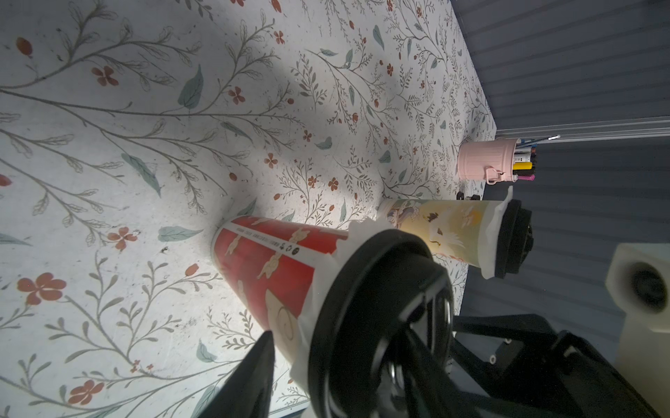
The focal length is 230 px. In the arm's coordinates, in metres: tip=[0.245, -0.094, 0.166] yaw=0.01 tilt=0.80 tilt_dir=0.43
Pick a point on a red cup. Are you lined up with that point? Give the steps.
Red cup: pixel (266, 253)
Where the gripper would land if it went straight down: (334, 341)
Offset right in the image ≈ 0.004 m
Offset up in the image ≈ 0.017 m
Image right, in the arm's axes = (cos(yaw), sin(yaw)) = (cos(0.01), sin(0.01)) = (1.000, 0.010)
Image up, in the arm's axes = (-sin(yaw), cos(yaw)) = (-0.010, 1.000)
Move = offset right · image right + offset up · image up = 0.004 · (1.000, 0.010) + 0.017 · (-0.010, 1.000) = (0.004, 0.017) m
Goal = tip + move = (0.245, -0.094) + (0.004, 0.017) = (0.249, -0.077) m
Distance to move = √(0.004² + 0.017²) = 0.017 m
Lined up (within 0.02 m)? 0.017 < 0.02, so yes
